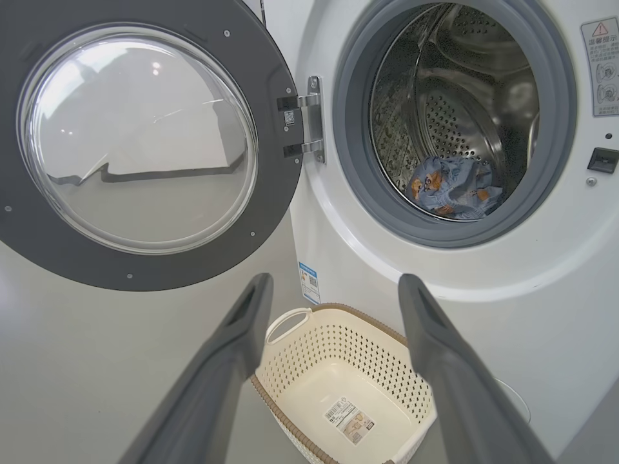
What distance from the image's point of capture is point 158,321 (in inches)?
30.90

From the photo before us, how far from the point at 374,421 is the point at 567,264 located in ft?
1.256

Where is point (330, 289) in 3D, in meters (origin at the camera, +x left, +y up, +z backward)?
(-0.044, -0.122, -0.675)

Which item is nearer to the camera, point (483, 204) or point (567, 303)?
point (567, 303)

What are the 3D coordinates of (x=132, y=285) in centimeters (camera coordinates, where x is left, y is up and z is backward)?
(26.8, -8.2, -48.9)

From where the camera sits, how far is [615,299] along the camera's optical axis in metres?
0.283

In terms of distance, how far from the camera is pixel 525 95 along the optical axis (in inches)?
22.06

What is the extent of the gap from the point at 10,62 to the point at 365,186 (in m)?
0.457

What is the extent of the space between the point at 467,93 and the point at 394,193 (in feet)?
1.011

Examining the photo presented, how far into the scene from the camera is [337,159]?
52.7 centimetres

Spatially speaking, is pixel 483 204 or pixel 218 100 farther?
pixel 483 204

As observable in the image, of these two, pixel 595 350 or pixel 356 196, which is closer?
pixel 595 350

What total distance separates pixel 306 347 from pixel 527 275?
39.2cm

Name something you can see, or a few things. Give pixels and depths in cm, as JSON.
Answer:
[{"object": "drum", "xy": [461, 84], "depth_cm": 64.4}]

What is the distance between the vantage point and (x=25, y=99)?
345 mm

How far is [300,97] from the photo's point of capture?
0.487 m

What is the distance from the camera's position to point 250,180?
1.594 feet

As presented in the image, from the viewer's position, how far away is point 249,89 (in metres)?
0.441
